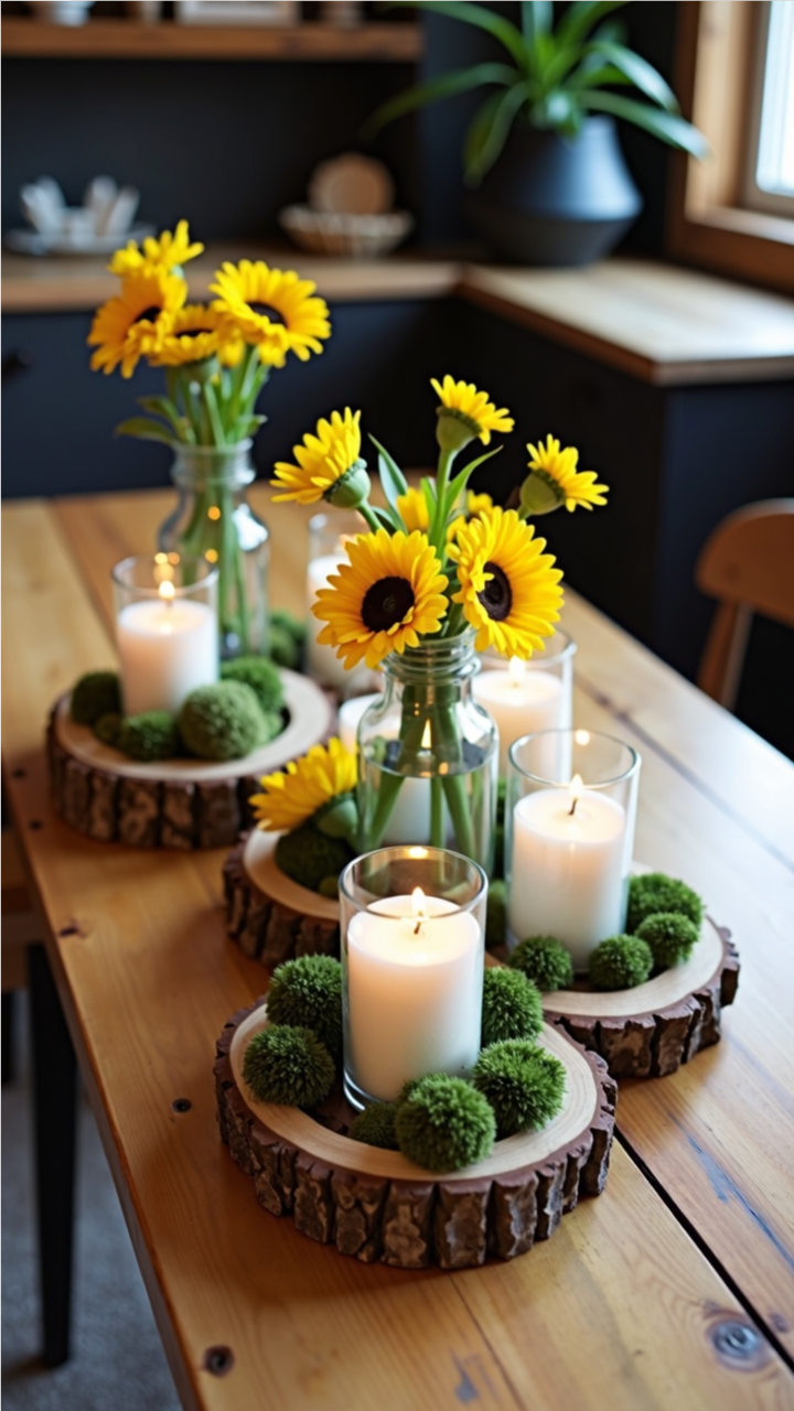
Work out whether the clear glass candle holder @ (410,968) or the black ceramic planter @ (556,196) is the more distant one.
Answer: The black ceramic planter
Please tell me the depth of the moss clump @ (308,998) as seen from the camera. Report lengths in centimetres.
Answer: 141 centimetres
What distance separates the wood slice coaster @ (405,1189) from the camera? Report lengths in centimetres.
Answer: 127 centimetres
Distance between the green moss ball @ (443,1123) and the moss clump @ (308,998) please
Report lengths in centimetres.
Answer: 16 centimetres
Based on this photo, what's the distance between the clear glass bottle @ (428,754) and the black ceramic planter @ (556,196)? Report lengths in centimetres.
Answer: 227 centimetres
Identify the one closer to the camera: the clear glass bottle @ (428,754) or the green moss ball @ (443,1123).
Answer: The green moss ball
